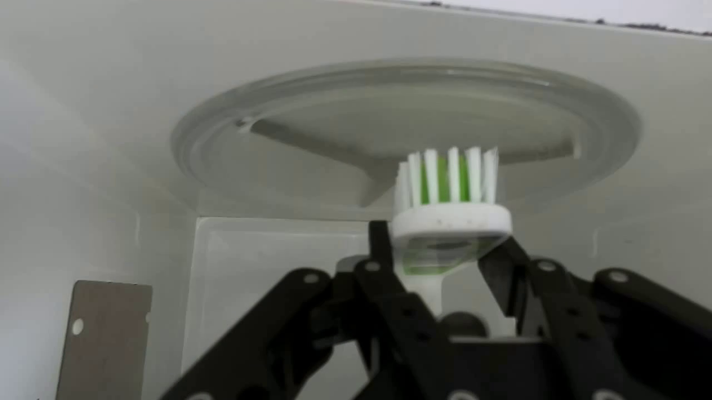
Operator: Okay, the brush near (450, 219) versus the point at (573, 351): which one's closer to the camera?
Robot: That would be the point at (573, 351).
